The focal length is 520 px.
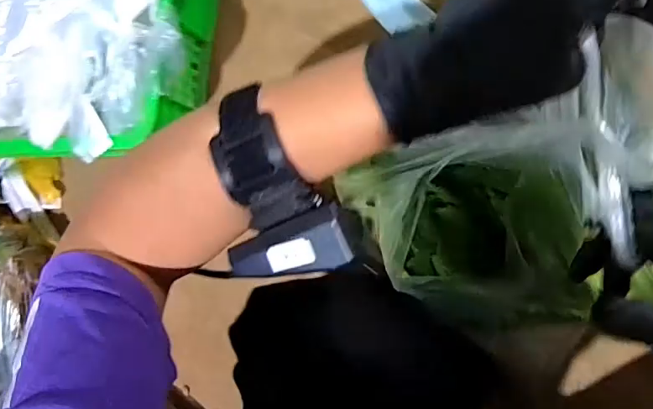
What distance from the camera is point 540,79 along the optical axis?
212 millimetres

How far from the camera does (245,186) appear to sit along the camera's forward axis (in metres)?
0.240

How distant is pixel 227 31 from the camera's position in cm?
68.2

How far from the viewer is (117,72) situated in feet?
1.633

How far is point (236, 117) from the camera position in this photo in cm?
24.2

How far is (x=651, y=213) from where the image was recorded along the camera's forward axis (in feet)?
0.690

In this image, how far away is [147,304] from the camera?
25.1cm

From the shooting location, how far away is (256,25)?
67.3 centimetres

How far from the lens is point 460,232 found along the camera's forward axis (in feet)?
1.287
